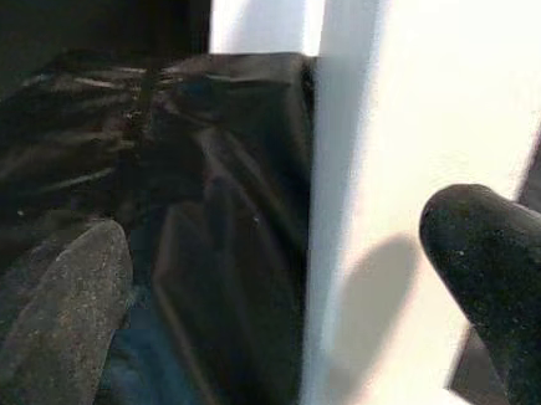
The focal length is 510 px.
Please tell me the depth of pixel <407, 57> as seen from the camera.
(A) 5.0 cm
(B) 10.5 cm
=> (B) 10.5 cm
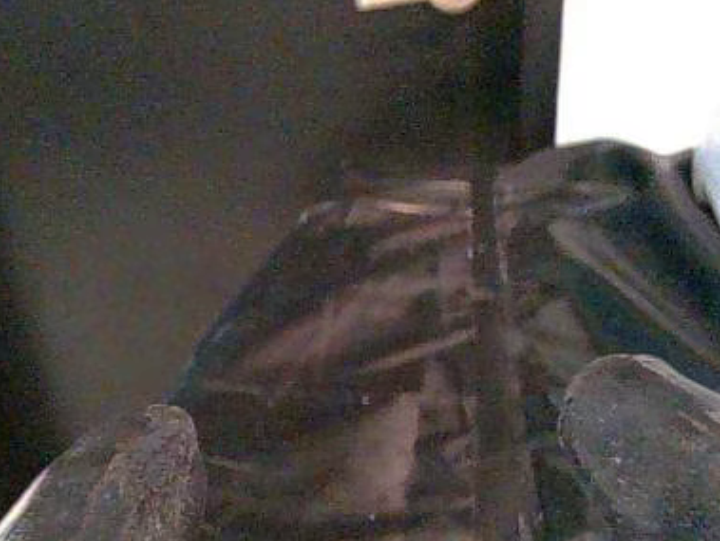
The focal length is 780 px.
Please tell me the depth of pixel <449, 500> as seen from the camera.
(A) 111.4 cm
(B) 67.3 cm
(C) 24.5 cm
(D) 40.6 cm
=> (C) 24.5 cm
